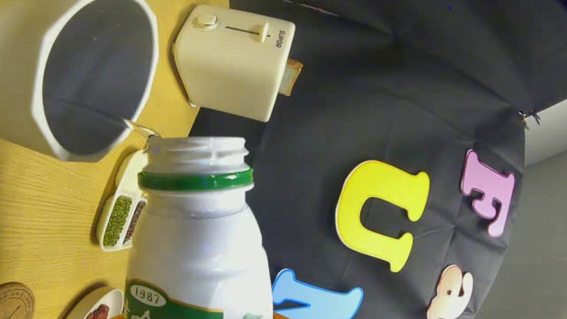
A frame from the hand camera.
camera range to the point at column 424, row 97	996 millimetres
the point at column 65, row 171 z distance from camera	237 millimetres
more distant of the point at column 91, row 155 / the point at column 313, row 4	the point at column 313, row 4
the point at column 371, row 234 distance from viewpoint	819 millimetres
